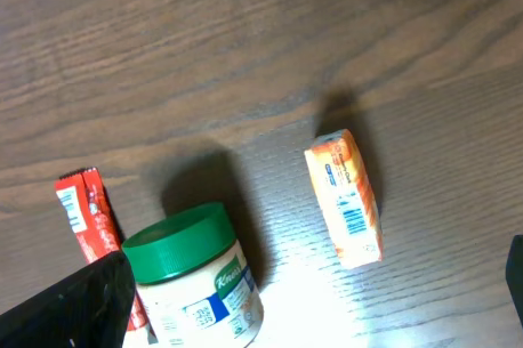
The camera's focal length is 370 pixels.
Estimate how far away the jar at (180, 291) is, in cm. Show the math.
Physical size ~ 6.3 cm
Endpoints: (144, 307), (246, 265)
Size in pixels = sqrt((246 - 144)**2 + (307 - 265)**2) = 110 px
Distance = focal length * physical size / size in pixels = 370 * 6.3 / 110 = 21.2 cm
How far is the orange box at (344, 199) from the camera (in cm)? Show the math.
Physical size ~ 3.1 cm
Endpoints: (321, 207), (371, 191)
Size in pixels = sqrt((371 - 321)**2 + (207 - 191)**2) = 52 px
Distance = focal length * physical size / size in pixels = 370 * 3.1 / 52 = 22.1 cm
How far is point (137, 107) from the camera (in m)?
0.263
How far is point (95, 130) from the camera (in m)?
0.268
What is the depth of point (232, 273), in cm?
22.1
